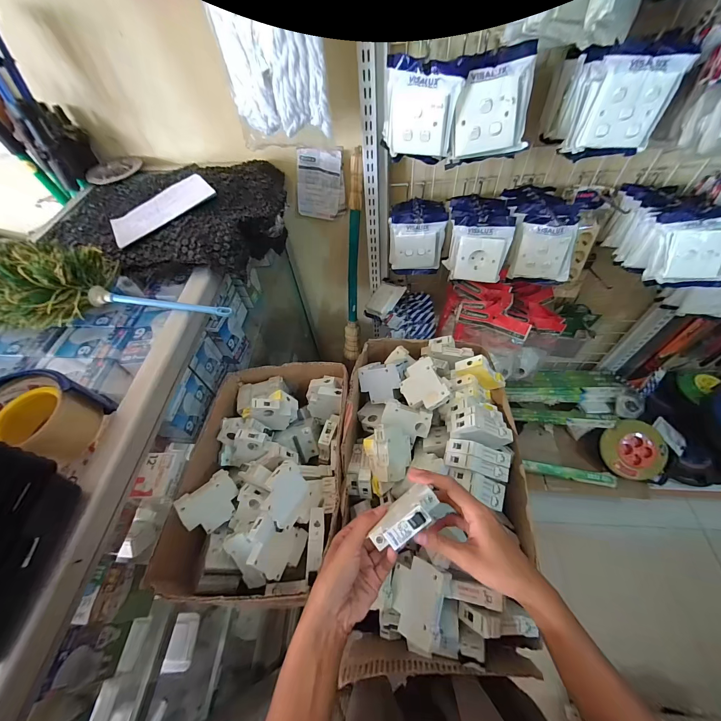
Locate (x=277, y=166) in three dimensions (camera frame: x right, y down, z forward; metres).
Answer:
(-0.200, -0.468, 0.766)

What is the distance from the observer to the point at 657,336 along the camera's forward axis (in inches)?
44.45

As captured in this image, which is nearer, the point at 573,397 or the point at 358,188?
the point at 358,188

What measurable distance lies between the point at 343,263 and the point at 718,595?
1.812m

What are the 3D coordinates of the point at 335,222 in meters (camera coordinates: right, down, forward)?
(-0.069, -0.379, 0.870)

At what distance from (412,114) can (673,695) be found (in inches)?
68.78

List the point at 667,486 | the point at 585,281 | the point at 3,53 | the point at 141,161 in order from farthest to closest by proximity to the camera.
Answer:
the point at 667,486 → the point at 585,281 → the point at 141,161 → the point at 3,53

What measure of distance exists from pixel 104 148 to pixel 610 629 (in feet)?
8.009

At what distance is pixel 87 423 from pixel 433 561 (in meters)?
0.414

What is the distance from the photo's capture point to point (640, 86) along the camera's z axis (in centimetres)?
43.8

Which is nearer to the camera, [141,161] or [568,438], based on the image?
[141,161]

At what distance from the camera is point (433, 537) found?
31.8 cm

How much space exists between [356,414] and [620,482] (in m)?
1.215

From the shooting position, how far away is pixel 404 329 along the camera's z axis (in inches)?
34.08

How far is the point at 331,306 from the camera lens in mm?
1178

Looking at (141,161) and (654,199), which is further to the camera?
(141,161)

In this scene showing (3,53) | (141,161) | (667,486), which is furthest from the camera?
(667,486)

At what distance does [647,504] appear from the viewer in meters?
1.285

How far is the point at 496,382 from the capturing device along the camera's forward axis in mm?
525

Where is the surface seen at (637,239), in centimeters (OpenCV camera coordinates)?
(59.8, -26.3, 68.4)

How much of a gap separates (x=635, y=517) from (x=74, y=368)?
192.2 centimetres

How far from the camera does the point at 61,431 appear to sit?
31.8cm

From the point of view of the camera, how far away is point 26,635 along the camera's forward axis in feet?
0.828
